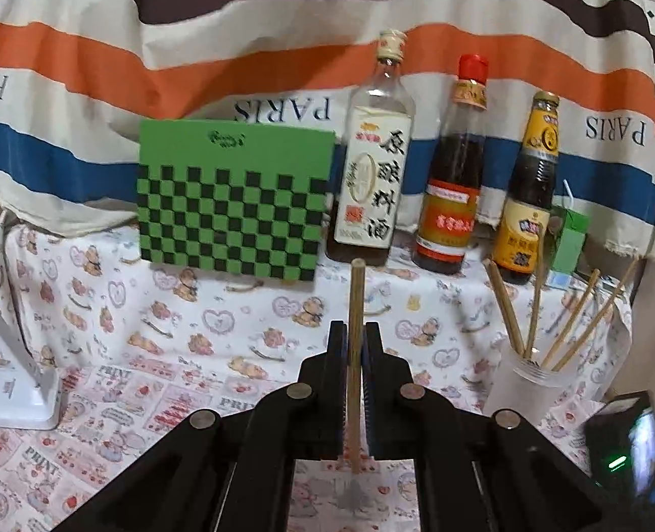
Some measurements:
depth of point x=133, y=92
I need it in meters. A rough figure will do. It's about 0.26 meters away.
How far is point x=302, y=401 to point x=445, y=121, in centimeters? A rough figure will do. The distance is about 33 centimeters.
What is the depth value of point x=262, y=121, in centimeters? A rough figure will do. That's 35 centimeters.
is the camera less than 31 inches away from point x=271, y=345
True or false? True.
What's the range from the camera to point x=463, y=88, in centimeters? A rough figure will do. I'd say 27 centimeters.
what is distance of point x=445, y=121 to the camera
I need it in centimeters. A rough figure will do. Maybe 30 centimeters.
